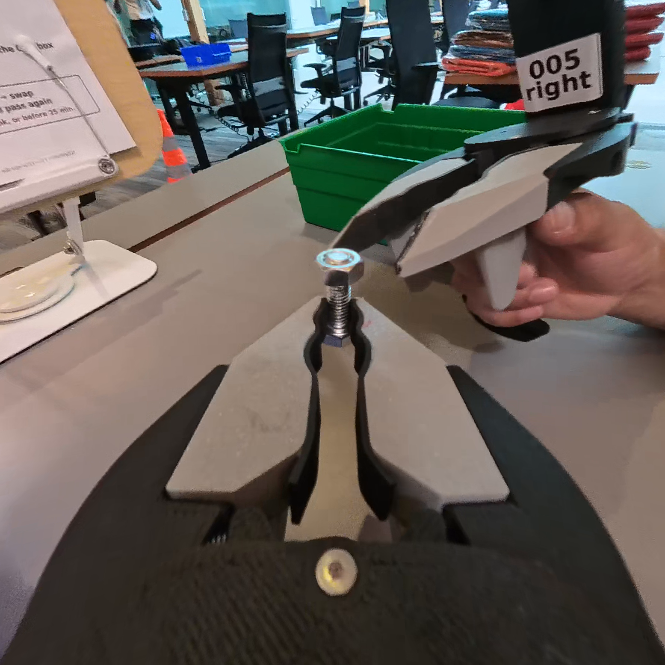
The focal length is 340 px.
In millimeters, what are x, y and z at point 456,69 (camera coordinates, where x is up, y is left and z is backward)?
(1131, -535, -1468)

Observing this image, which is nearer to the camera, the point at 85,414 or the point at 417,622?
the point at 417,622

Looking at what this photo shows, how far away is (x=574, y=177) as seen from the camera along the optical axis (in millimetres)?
129

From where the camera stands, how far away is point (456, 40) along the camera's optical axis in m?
1.452

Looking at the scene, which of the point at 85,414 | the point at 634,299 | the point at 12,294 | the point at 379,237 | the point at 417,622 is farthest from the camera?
the point at 12,294

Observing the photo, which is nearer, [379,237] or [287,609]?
[287,609]

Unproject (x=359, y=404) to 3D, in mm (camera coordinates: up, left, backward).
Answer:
(-18, -7, -84)

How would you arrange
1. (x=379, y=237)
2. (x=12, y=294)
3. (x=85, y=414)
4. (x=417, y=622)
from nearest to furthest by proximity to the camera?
(x=417, y=622)
(x=379, y=237)
(x=85, y=414)
(x=12, y=294)

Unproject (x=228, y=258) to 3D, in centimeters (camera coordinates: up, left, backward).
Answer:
(8.9, 12.6, -41.8)

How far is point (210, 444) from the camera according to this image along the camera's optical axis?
0.073m

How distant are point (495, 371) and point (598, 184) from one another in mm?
407

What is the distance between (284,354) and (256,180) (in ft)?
1.946

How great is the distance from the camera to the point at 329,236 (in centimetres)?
43.4

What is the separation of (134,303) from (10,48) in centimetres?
21.0

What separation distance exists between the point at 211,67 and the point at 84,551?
3.072 metres

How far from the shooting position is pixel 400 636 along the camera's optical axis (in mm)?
44

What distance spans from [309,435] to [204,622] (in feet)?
0.116

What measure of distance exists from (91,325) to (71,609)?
1.174 ft

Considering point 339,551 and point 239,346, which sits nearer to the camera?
point 339,551

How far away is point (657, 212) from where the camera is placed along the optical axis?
403 millimetres

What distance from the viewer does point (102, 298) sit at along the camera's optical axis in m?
0.369

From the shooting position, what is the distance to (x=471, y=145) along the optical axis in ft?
0.609

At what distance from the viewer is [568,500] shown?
62mm
